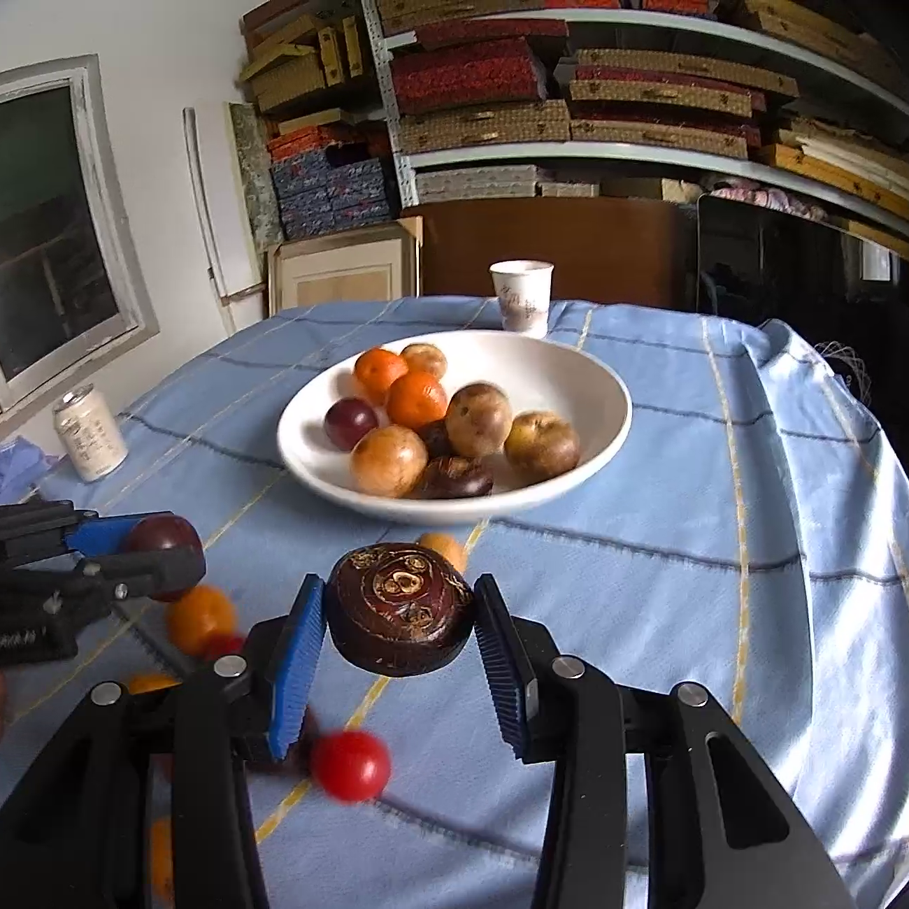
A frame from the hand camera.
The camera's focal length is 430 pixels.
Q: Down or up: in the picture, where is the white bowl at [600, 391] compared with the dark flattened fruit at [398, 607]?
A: up
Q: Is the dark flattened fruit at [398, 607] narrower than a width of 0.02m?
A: No
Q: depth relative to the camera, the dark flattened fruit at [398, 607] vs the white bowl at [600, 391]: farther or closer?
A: closer
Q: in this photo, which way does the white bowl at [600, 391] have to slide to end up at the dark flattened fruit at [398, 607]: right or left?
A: left
